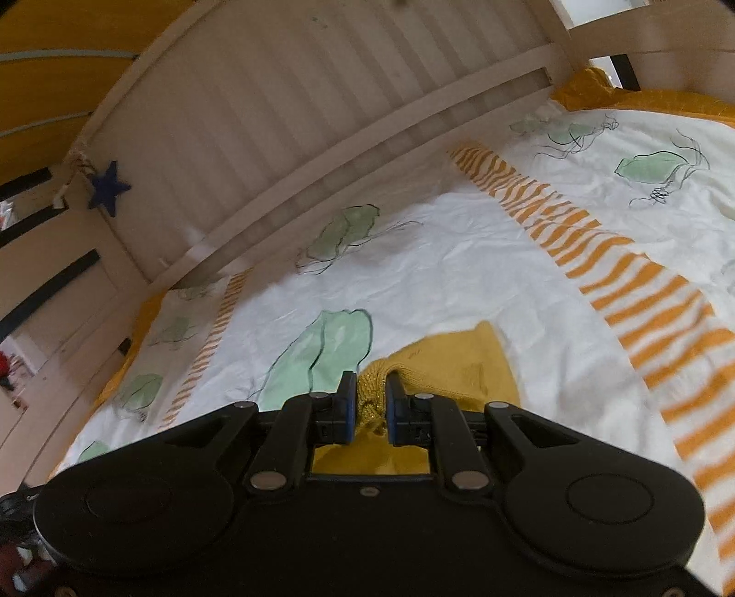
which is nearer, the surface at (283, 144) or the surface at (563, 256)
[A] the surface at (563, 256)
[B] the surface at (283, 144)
A
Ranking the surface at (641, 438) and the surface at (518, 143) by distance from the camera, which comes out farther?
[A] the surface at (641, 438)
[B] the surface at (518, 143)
B
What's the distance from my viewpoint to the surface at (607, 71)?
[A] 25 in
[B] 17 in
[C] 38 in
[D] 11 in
A
